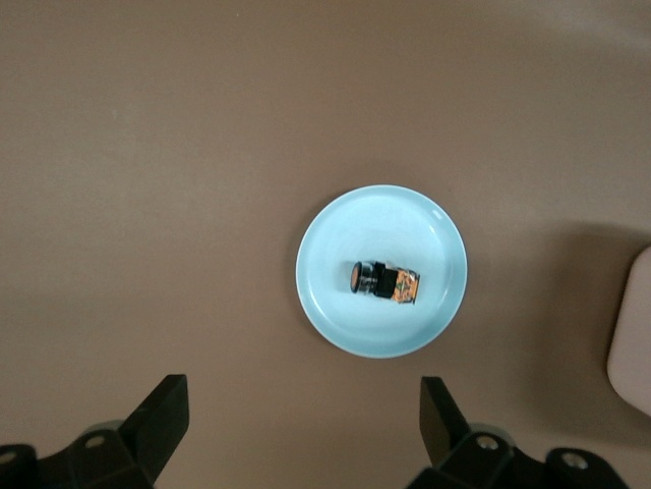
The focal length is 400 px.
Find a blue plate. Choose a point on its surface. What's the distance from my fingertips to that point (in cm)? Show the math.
Where the fingertips would meet: pixel (303, 398), depth ≈ 16.4 cm
Blue plate: pixel (390, 224), depth ≈ 43.4 cm
Forward = object depth - fingertip depth = 43.4 - 16.4 = 27.0 cm
Right of the fingertips ≈ 7.8 cm
Down from the fingertips ≈ -8.9 cm
Straight-line distance = √(forward² + right² + down²) = √(27.0² + 7.8² + (-8.9)²) = 29.5 cm
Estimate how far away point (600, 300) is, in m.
0.463
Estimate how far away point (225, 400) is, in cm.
43.7
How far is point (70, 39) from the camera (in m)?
0.401
